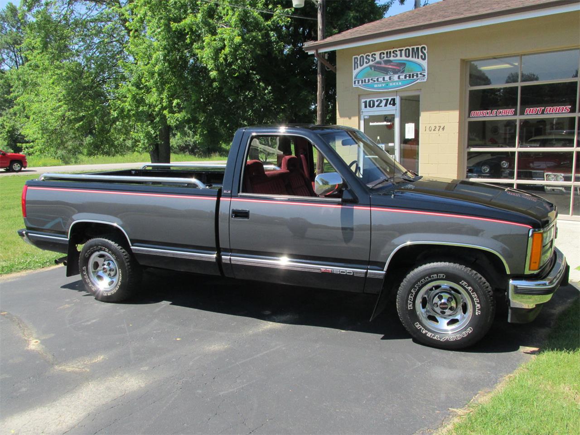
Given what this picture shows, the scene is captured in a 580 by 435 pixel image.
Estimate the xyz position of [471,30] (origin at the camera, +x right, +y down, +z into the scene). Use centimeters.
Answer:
(358, -370, 909)

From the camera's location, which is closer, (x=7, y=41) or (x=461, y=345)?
(x=461, y=345)

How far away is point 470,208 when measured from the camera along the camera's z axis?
3873 mm

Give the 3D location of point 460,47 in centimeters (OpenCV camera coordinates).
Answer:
(343, -343, 930)

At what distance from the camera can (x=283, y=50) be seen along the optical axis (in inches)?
637

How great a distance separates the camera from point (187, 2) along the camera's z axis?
49.7 ft

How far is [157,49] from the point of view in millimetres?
15523

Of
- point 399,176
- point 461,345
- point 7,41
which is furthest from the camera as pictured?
point 7,41

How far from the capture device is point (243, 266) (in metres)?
4.70

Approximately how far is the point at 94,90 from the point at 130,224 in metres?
17.8

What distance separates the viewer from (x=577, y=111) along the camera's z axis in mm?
8445

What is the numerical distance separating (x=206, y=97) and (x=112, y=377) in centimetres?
1393

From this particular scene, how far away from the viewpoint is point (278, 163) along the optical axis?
5355mm

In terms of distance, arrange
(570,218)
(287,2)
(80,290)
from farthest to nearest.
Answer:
(287,2) → (570,218) → (80,290)

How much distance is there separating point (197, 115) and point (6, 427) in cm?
1394

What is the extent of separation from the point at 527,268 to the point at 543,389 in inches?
36.6

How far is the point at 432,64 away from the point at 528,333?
22.5ft

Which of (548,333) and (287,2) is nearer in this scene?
(548,333)

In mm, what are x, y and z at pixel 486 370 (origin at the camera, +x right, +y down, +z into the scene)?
(1585, 1237, 3717)

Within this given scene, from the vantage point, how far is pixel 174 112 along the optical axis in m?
17.3

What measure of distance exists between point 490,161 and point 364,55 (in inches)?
145

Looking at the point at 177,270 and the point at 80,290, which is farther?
the point at 80,290

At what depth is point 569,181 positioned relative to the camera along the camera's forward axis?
28.7 feet
